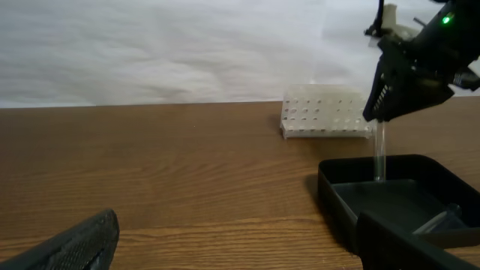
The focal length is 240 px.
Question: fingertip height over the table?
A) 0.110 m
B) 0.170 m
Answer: B) 0.170 m

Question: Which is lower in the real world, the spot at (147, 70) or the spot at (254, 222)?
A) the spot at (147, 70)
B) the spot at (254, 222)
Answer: B) the spot at (254, 222)

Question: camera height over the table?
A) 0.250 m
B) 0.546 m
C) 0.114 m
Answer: A) 0.250 m

